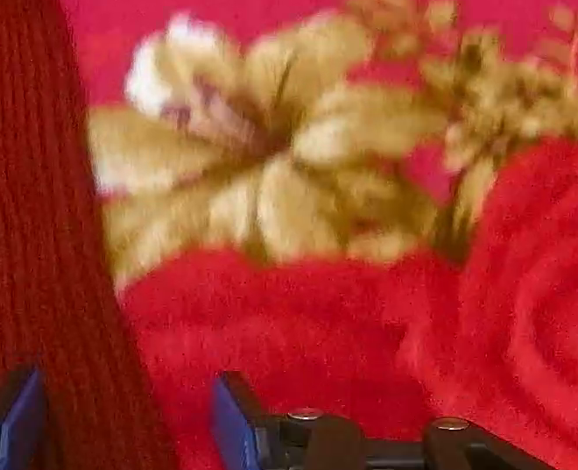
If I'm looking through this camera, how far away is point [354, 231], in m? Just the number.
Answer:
0.205
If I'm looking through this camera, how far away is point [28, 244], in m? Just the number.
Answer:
0.190
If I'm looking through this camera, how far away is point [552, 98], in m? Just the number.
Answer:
0.241
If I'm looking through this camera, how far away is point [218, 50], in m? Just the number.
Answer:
0.247
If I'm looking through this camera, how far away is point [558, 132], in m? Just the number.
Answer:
0.232
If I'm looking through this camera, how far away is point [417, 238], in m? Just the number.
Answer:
0.205
